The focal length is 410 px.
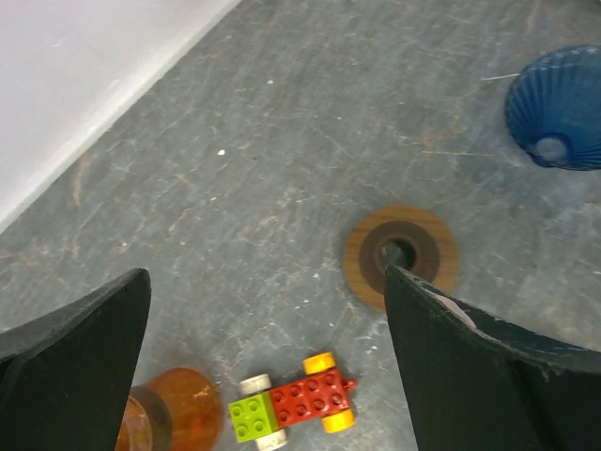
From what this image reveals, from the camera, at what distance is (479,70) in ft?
1.32

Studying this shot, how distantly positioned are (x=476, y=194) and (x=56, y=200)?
1.628 feet

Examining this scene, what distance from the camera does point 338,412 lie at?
341 mm

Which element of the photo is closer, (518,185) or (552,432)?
(552,432)

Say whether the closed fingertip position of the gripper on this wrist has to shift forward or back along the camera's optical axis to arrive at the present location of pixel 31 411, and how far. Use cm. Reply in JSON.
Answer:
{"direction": "back", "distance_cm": 7.7}

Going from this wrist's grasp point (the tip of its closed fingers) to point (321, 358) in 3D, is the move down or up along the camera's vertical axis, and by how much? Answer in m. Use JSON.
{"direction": "down", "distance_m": 0.096}

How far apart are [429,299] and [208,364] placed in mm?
341

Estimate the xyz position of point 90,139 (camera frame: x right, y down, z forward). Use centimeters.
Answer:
(-27.9, -11.4, 51.8)

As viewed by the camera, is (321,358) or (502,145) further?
(502,145)

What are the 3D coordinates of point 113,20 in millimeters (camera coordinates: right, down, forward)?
(-216, -237, 451)

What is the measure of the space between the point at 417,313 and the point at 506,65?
367 millimetres

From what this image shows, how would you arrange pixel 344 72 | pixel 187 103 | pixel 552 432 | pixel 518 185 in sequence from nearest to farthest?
pixel 552 432 → pixel 518 185 → pixel 344 72 → pixel 187 103

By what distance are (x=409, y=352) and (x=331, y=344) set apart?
265 millimetres

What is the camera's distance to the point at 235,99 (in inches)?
18.53

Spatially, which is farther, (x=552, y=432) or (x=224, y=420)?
(x=224, y=420)

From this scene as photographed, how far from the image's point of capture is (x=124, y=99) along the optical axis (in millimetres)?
516

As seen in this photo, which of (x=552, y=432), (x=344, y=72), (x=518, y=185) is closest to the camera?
(x=552, y=432)

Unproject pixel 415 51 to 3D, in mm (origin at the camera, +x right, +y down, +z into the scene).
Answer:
(117, -178, 425)

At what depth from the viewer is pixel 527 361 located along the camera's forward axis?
70 millimetres

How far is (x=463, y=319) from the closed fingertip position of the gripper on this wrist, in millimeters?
73

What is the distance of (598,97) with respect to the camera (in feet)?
1.06

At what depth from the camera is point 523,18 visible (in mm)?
403

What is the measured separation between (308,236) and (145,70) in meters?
0.32

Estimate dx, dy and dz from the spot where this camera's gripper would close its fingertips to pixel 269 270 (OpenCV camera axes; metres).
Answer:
(-0.018, 0.026, 0.262)

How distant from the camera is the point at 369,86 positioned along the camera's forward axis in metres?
0.43

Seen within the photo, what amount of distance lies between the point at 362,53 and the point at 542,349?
1.367 feet

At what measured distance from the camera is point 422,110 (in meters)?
0.41
